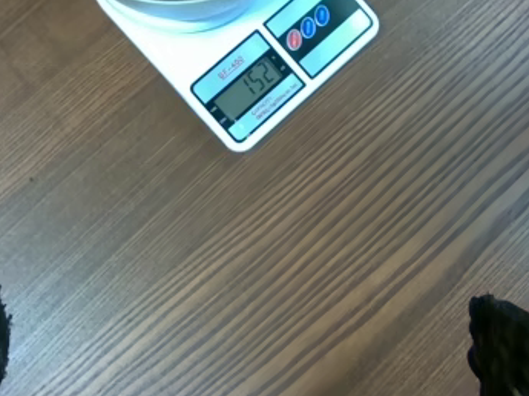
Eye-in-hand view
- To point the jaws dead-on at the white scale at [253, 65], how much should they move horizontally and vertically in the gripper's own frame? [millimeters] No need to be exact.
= right by 2, down by 37
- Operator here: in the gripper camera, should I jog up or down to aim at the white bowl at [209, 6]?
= up
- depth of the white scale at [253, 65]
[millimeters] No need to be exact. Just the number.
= 365
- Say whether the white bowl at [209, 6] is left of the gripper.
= Yep.
